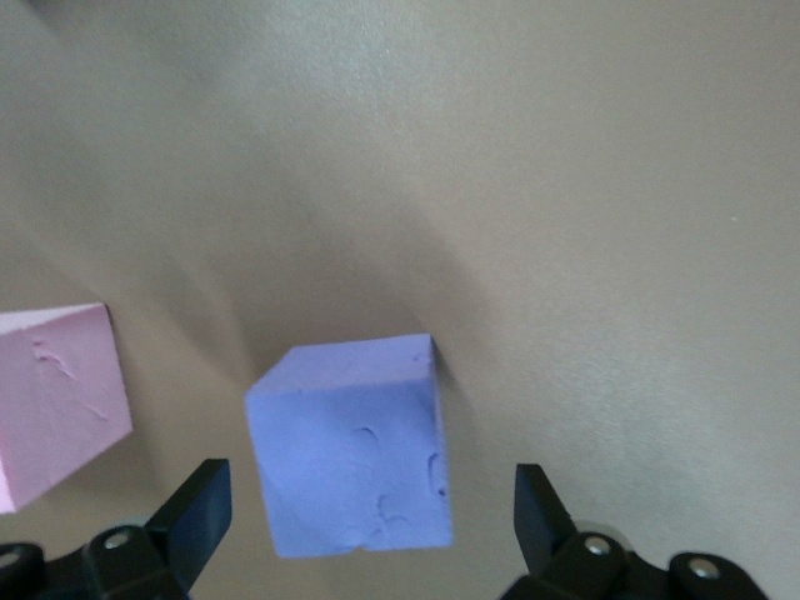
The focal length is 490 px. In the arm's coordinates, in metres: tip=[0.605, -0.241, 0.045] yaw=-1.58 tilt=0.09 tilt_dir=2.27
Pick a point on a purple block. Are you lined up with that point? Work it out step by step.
Purple block: pixel (350, 464)
Where the gripper would land: (373, 488)
Gap right in the image ~ -0.005 m
Gap up in the image ~ 0.013 m
Image right, in the arm's axes = (cos(yaw), sin(yaw)) = (cos(-1.58), sin(-1.58)) = (-0.009, -1.000)
Image up, in the arm's axes = (-sin(yaw), cos(yaw)) = (1.000, -0.009)
Move = gap right * image right + gap up * image up = -0.005 * (-0.009, -1.000) + 0.013 * (1.000, -0.009) = (0.013, 0.005) m
Target = tip + move = (0.605, -0.241) + (0.013, 0.005) = (0.618, -0.236) m
Length of the move = sqrt(0.013**2 + 0.005**2) = 0.014 m
Lined up (within 0.02 m)? 0.014 < 0.02, so yes
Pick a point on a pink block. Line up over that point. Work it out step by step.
Pink block: pixel (56, 400)
Where the gripper would land: (373, 488)
Gap right in the image ~ -0.122 m
Gap up in the image ~ 0.026 m
Image right, in the arm's axes = (cos(yaw), sin(yaw)) = (cos(-1.58), sin(-1.58)) = (-0.009, -1.000)
Image up, in the arm's axes = (-sin(yaw), cos(yaw)) = (1.000, -0.009)
Move = gap right * image right + gap up * image up = -0.122 * (-0.009, -1.000) + 0.026 * (1.000, -0.009) = (0.027, 0.122) m
Target = tip + move = (0.605, -0.241) + (0.027, 0.122) = (0.632, -0.119) m
Length of the move = sqrt(0.027**2 + 0.122**2) = 0.125 m
Already lined up (within 0.02 m)? 0.125 >= 0.02, so no
